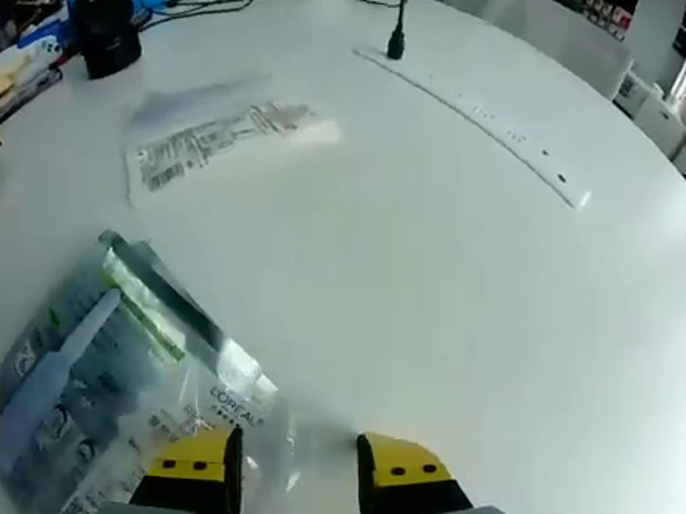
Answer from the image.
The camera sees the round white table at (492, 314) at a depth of 16cm.
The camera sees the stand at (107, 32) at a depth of 25cm.
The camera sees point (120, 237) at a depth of 15cm.
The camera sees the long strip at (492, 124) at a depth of 27cm.
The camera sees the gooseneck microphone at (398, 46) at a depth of 31cm.
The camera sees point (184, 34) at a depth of 37cm.
